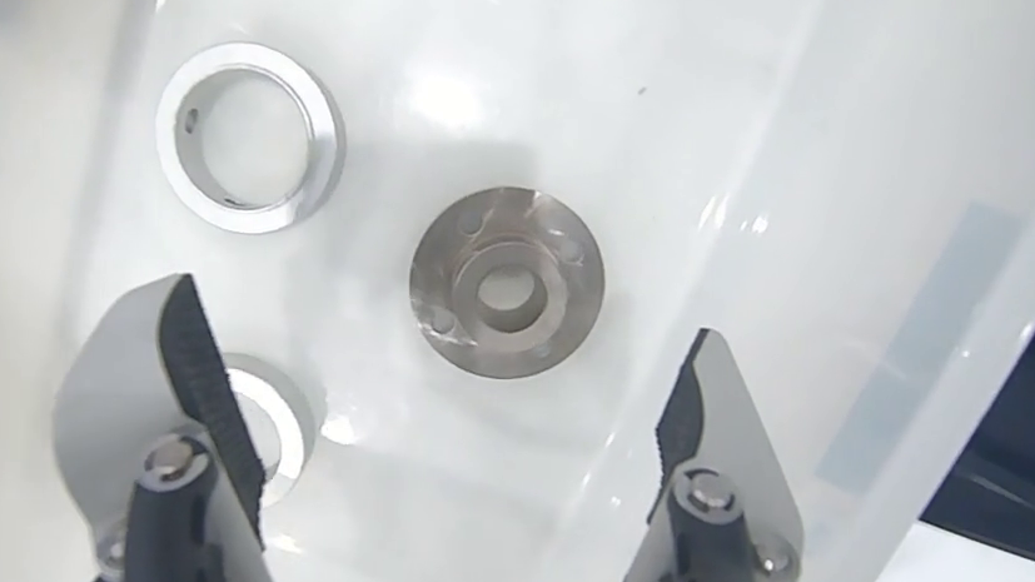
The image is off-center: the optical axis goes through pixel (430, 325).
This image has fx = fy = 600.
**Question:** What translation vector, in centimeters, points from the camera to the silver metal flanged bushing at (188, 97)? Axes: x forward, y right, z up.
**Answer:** 16.3, -7.1, 6.4

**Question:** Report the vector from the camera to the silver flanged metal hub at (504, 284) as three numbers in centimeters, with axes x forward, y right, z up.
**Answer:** 16.4, 1.7, 1.2

